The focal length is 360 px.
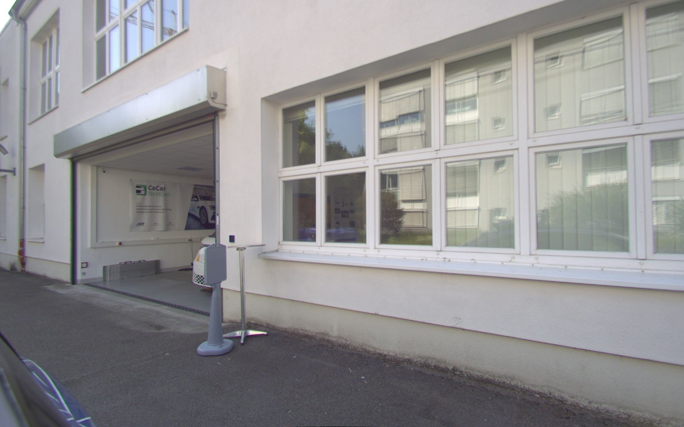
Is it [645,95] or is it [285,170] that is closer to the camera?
[645,95]

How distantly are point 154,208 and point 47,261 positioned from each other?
3.25 metres

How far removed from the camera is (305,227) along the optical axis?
680 cm

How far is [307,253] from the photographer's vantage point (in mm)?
4686

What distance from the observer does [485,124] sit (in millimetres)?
3719

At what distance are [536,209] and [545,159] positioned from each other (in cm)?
49

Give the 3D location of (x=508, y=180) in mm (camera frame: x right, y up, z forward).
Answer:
(1737, 315, 3589)

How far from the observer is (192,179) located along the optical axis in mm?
11867

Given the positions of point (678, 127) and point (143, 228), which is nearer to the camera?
point (678, 127)

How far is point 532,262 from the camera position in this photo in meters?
3.16

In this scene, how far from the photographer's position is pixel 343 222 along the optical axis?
25.5ft

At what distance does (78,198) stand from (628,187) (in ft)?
36.5

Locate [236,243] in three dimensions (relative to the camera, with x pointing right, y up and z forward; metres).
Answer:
(-1.44, -0.43, 5.13)

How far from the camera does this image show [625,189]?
3088 mm

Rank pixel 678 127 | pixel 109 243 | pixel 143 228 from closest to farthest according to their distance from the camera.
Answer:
1. pixel 678 127
2. pixel 109 243
3. pixel 143 228

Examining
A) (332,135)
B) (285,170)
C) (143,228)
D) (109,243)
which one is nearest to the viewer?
(285,170)

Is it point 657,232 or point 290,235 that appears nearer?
point 657,232

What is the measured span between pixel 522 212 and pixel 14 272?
1532cm

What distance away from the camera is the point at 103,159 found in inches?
351

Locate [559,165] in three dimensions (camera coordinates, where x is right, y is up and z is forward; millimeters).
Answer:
(2087, 429, 3338)

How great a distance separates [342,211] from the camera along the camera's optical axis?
7851 millimetres

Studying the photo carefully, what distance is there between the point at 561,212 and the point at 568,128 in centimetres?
76

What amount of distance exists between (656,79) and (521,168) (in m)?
1.10
